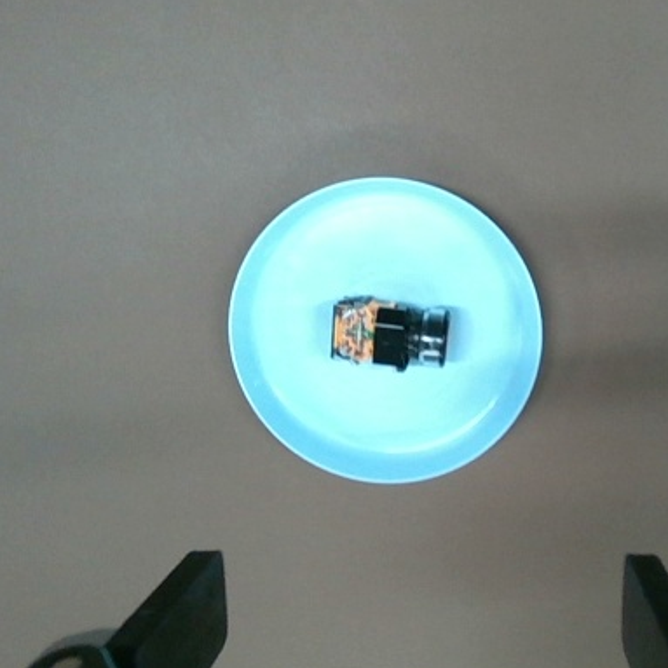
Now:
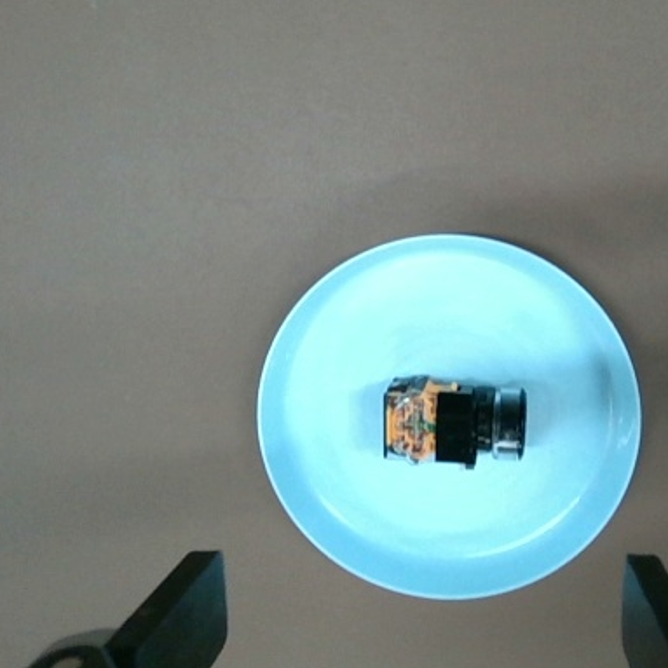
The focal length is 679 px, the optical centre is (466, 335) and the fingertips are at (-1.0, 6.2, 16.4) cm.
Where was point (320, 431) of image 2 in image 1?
[279, 336]
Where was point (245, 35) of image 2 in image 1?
[238, 1]
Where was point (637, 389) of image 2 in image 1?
[541, 321]
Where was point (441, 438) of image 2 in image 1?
[378, 344]
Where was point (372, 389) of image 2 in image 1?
[325, 305]
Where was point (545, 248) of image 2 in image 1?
[475, 197]
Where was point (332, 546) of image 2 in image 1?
[283, 432]
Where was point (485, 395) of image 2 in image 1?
[417, 312]
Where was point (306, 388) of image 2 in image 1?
[270, 299]
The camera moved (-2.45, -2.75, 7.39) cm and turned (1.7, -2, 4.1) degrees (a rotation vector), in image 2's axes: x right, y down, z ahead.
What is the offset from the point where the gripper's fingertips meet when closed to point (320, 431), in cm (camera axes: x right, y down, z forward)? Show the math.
Same point in image 1: (279, 336)
Lens distortion: small
Without the rotation = (279, 336) rotated by (-1.7, 2, -4.1) degrees = (305, 368)
Shift in y = 368 - 431 = -63 px
Pixels from centre = 368 - 335 = 33 px
Depth = (focal length · move down - pixels from centre · move ahead) / shift = (679 · (-2.75) - 33 · 7.39) / (-63) = (-1867.25 - 243.87) / (-63) = -2111.12 / (-63) = 33.5 cm
Right of the camera = (x - centre x) · depth / focal length = (320 - 466) · 33.5 / 679 = -7.2 cm
Down from the camera = (y - centre y) · depth / focal length = (431 - 335) · 33.5 / 679 = 4.7 cm
From the fingertips = (right, down, depth) - fingertips = (-7.2, 4.7, 33.5) - (-1.0, 6.2, 16.4) = (-6.2, -1.5, 17.1) cm
Is that point where the fingertips would close? no
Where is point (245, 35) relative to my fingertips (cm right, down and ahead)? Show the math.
Same point in image 1: (238, 1)
Lens distortion: small, but there's too little parallax to triangulate reliably
Depth by eye ≈ 31.2 cm
Right of the camera ≈ -10.3 cm
Down from the camera ≈ -13.9 cm
From the fingertips = (right, down, depth) - fingertips = (-10.3, -13.9, 31.2) - (-1.0, 6.2, 16.4) = (-9.3, -20.1, 14.8) cm
Is that point where the fingertips would close? no
